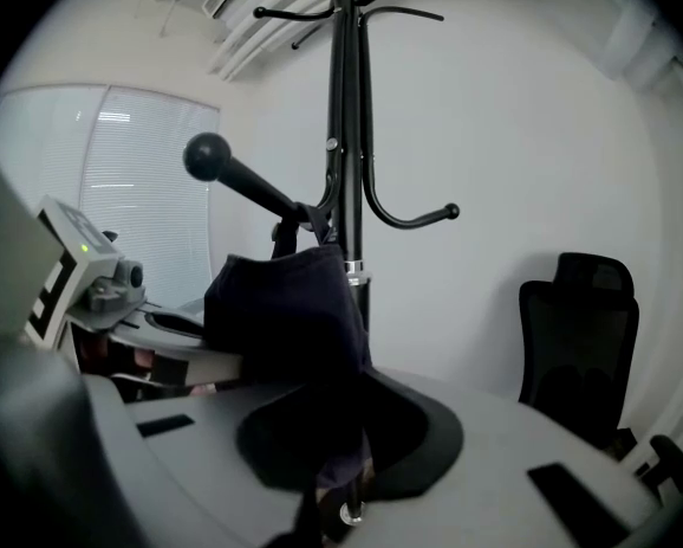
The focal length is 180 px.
**If you measured from the camera, would the point at <509, 298> or the ball-tipped peg at <242, 176> be closer?
(1) the ball-tipped peg at <242, 176>
(2) the point at <509, 298>**
(1) the ball-tipped peg at <242, 176>

**distance camera the point at <402, 266>
(1) 770 millimeters
(2) 1293 millimeters**
(1) 770 millimeters

**How far back from the lens is the point at <446, 152>?
(1) 581 millimeters
(2) 382 millimeters**
(1) 581 millimeters

**Camera-to-point at <210, 239> range?
(1) 858 millimeters
(2) 1350 millimeters**
(2) 1350 millimeters

**Which is nearer to us in this shot, the point at <416, 300> or the point at <213, 220>?
(1) the point at <416, 300>
(2) the point at <213, 220>**
(1) the point at <416, 300>

